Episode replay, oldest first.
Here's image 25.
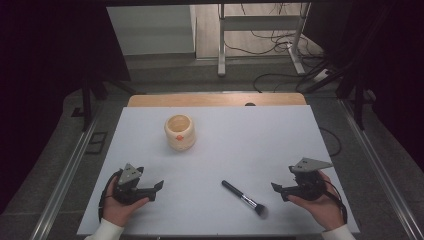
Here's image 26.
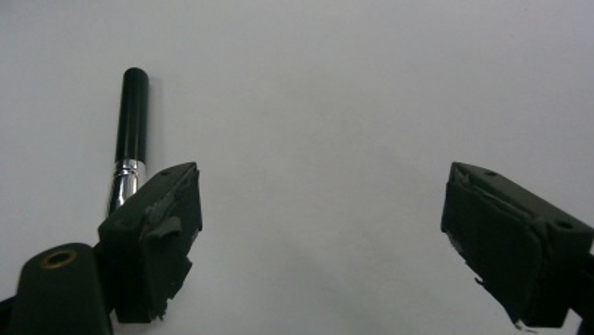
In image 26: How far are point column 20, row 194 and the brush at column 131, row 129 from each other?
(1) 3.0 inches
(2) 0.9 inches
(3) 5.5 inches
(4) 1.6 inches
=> 1
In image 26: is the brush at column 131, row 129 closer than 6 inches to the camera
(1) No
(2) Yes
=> 1
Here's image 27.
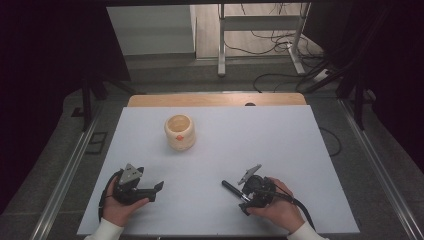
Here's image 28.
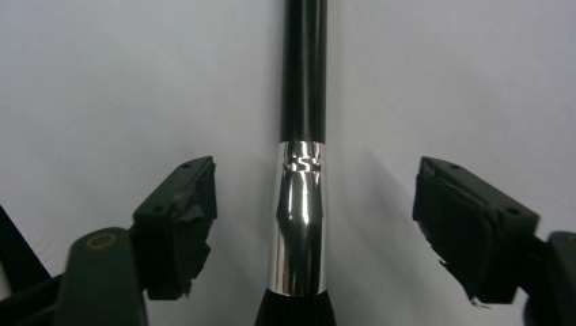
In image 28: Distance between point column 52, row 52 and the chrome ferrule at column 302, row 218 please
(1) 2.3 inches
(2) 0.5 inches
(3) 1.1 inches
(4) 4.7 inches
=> 4
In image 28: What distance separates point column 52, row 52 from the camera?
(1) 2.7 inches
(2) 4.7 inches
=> 2
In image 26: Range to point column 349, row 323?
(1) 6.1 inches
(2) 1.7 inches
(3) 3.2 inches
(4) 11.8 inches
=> 1
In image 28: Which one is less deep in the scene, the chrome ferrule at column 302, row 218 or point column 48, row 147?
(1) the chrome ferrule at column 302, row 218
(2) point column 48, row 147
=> 1
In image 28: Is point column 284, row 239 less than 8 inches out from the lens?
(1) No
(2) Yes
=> 2
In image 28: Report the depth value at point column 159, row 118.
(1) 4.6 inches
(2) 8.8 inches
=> 1
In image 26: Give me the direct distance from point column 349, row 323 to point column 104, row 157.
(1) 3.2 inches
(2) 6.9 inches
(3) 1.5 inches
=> 2
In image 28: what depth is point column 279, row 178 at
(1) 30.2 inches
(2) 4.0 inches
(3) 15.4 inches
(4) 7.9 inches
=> 2
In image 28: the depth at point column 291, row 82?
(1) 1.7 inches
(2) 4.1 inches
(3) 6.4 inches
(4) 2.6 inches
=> 2
